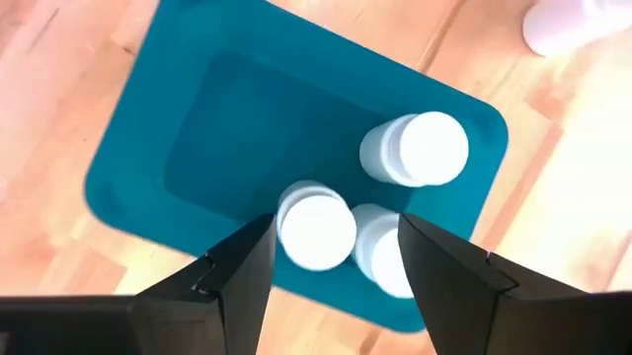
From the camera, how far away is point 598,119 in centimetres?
24.6

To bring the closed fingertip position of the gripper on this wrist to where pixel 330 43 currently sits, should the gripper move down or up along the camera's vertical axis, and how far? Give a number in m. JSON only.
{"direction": "up", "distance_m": 0.086}

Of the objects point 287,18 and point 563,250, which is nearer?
point 287,18

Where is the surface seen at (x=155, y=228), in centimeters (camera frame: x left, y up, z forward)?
(8.2, -2.7, 16.5)

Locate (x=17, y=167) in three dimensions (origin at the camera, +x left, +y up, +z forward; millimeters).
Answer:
(190, 5, 204)

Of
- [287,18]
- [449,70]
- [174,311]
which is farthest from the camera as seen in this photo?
[449,70]

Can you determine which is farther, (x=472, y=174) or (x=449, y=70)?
(x=449, y=70)

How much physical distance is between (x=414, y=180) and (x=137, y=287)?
0.625 feet

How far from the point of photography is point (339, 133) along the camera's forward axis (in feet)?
0.74

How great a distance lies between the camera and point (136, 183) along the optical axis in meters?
0.18

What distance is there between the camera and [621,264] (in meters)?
0.25

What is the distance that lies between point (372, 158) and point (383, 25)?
0.336ft

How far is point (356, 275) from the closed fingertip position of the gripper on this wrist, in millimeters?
74

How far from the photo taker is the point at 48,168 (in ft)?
0.68

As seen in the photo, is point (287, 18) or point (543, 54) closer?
point (287, 18)

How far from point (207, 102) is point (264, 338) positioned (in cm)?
16.7

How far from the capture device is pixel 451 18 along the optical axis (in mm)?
232

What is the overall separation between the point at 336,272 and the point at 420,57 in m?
0.16

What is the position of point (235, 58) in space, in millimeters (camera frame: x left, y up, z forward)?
(53, 79, 216)

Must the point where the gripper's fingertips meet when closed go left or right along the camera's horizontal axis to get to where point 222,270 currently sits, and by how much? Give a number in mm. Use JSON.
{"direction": "left", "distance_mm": 29}

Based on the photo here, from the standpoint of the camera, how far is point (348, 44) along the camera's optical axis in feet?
0.52

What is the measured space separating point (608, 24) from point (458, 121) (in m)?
0.12

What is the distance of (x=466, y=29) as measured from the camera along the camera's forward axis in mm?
233

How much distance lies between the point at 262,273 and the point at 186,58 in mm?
150

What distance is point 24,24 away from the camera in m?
0.20

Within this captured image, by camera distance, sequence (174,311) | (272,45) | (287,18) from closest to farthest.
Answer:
1. (174,311)
2. (287,18)
3. (272,45)

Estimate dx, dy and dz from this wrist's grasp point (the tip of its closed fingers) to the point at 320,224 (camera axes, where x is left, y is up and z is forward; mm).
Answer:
(8, -4, 42)
